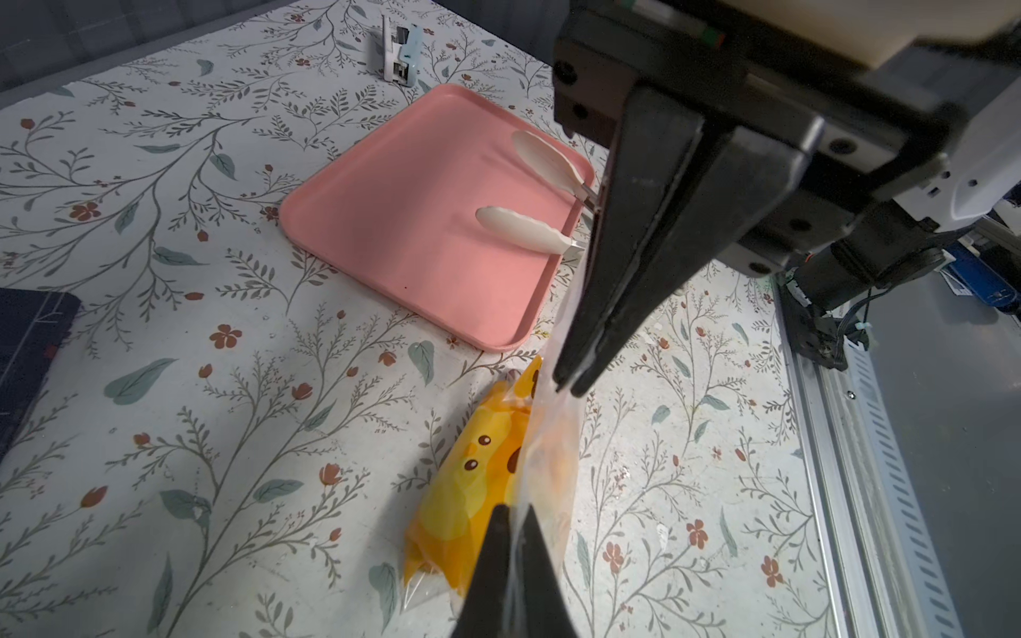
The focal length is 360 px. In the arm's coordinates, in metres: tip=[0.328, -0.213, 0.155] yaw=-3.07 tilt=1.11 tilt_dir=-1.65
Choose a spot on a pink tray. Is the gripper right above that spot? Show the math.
Pink tray: pixel (381, 213)
Going straight down, the gripper lands at: (456, 550)
Offset right in the image ≈ -0.082 m
Offset up in the image ≈ 0.241 m
Image right, in the arm's axes = (cos(yaw), sin(yaw)) = (cos(-3.07), sin(-3.07)) = (-0.997, -0.072)
Image up, in the arm's axes = (-sin(yaw), cos(yaw)) = (0.072, -0.997)
Move = offset right × image right + offset up × image up = -0.082 × (-0.997, -0.072) + 0.241 × (0.072, -0.997) = (0.099, -0.234) m
New position = tip + move = (0.328, -0.213) + (0.099, -0.234) = (0.427, -0.447) m
Length of the move = √(0.099² + (-0.234)²) = 0.254 m
Lined up (within 0.02 m)? 0.254 ≥ 0.02, so no
